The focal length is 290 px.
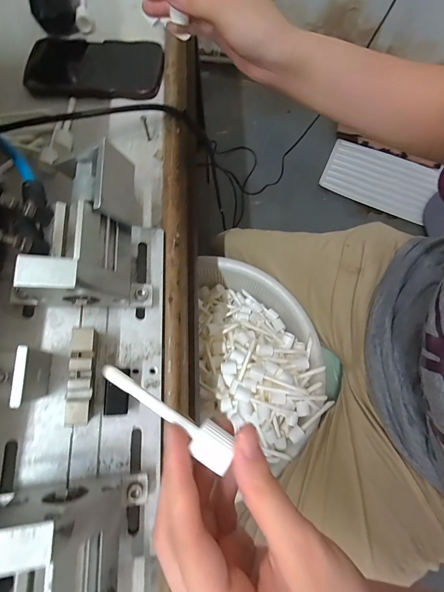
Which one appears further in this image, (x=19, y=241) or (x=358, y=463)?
(x=358, y=463)

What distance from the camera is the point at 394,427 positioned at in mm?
320

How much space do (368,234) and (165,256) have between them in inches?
12.05

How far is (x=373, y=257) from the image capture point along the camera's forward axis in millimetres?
396

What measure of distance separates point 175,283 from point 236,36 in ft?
0.752

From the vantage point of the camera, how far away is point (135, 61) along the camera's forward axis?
358mm

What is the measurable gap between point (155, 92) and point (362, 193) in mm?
1015

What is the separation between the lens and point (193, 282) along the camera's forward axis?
1.176ft

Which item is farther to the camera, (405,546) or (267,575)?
(405,546)

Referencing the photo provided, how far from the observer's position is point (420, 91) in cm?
27.3

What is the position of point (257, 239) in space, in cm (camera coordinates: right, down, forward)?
(5.9, -9.5, 48.6)

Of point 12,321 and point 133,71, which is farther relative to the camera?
point 133,71

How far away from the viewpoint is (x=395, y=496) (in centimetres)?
30.5

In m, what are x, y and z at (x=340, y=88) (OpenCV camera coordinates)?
(0.115, -0.203, 0.280)

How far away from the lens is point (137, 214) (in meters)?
0.320

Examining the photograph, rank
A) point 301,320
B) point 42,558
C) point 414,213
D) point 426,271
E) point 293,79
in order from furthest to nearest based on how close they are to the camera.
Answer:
point 414,213
point 301,320
point 426,271
point 293,79
point 42,558

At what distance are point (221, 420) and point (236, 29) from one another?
0.464 metres

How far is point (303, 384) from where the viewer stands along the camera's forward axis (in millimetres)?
425

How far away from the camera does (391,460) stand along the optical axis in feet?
1.074

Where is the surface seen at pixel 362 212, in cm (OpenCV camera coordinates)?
(54.9, -32.5, 112.1)

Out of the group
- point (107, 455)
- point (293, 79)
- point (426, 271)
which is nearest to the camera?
point (107, 455)

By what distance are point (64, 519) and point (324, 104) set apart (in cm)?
40.5

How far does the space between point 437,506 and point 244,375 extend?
250 millimetres
